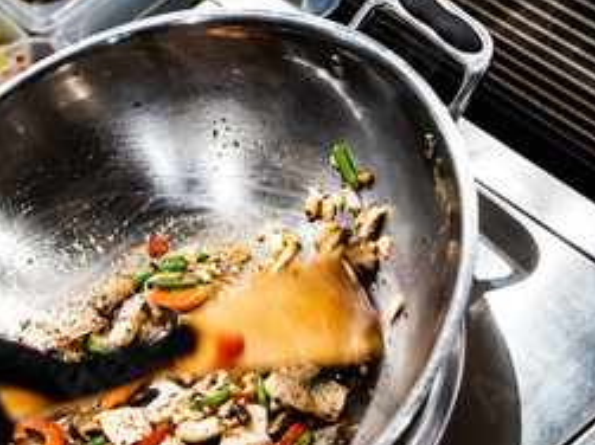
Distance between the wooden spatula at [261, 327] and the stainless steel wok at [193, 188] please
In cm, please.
13.7 cm.
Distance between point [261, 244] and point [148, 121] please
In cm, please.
9.9 cm.
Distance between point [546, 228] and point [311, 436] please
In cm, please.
17.2 cm.
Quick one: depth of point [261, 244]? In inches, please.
32.8 in.
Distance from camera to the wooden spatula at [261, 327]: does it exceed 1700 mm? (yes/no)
No.
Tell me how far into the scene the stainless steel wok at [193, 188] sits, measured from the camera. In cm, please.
85.4 cm.
